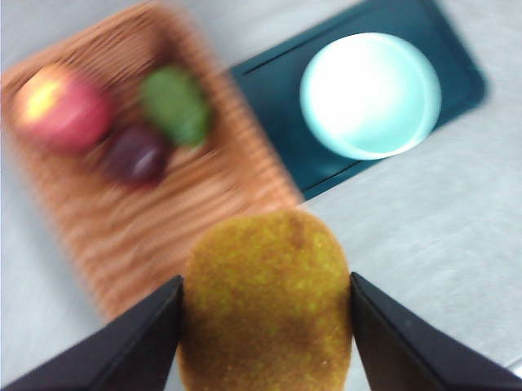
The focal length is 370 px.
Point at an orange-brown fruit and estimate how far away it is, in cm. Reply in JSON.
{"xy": [265, 305], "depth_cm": 10.3}
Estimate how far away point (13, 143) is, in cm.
33.3
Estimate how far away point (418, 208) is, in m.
0.401
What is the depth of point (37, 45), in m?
0.400
